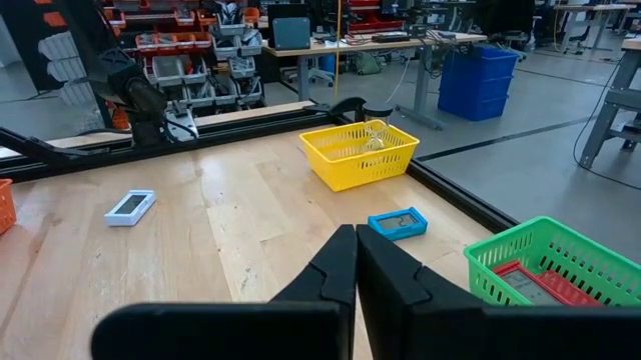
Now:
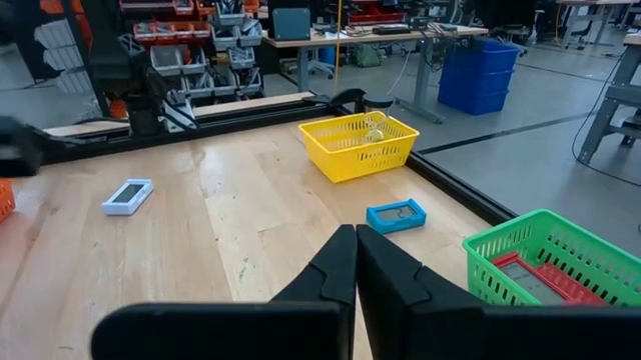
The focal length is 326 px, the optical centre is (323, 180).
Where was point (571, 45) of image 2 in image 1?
[569, 50]
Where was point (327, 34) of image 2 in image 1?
[326, 43]
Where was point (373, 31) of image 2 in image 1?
[372, 39]
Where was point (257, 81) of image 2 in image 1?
[258, 90]
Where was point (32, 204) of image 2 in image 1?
[35, 216]
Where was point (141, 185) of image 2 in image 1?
[144, 196]
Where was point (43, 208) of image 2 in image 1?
[46, 220]
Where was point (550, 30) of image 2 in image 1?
[548, 36]
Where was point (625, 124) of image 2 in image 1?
[626, 128]
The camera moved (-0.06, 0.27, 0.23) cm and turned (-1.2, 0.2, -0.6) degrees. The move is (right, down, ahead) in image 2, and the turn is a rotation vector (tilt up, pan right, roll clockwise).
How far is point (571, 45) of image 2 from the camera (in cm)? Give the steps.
Same point in image 1: (569, 50)
Lens distortion: small
Corrected for the turn = (569, 50) rotated by (1.2, -0.2, 0.6) degrees = (571, 45)
Parallax in x = 571 - 571 = 0 px, too small to triangulate
Depth: about 504.8 cm
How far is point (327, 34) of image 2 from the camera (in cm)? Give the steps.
Same point in image 1: (326, 43)
Lens distortion: small
Corrected for the turn = (326, 43) rotated by (1.2, -0.2, 0.6) degrees = (326, 35)
Parallax in x = 326 - 327 = -1 px, too small to triangulate
Depth: about 216.0 cm
